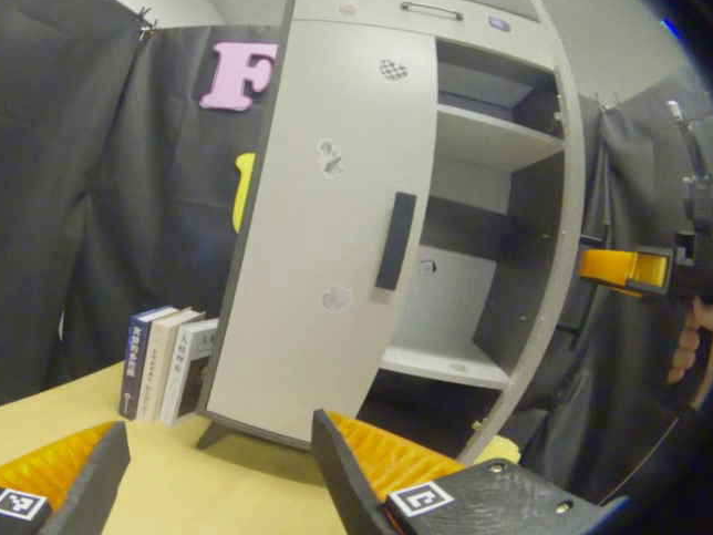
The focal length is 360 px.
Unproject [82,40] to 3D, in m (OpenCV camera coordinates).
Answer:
(-0.803, -0.881, 0.671)

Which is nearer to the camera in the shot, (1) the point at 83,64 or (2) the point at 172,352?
(2) the point at 172,352

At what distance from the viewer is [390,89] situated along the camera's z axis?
19.92 inches

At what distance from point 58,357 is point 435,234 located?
4.424 ft

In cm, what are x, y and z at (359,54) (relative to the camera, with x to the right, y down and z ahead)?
(4.1, -39.4, 50.2)

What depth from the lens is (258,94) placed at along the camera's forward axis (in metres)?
0.987

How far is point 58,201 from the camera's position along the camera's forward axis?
0.790 metres

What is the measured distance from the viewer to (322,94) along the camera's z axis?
508mm

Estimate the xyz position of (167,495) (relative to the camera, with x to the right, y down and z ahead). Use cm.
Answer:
(-26.7, 46.5, 43.4)

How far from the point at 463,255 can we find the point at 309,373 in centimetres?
49.3

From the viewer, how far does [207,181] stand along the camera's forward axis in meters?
0.993

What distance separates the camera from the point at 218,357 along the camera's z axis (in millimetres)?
549

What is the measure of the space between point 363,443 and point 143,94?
130.2 centimetres

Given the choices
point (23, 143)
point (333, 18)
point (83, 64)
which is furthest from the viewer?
point (83, 64)

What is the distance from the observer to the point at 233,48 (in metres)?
0.961

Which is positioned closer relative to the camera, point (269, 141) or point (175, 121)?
point (269, 141)

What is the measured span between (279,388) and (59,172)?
986 millimetres

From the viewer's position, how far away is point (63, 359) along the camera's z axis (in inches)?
37.17

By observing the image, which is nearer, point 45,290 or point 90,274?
point 45,290

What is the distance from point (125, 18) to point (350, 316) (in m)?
1.418

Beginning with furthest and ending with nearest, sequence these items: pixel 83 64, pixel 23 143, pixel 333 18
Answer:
1. pixel 83 64
2. pixel 23 143
3. pixel 333 18

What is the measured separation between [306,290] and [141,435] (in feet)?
1.660

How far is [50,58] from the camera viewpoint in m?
0.583
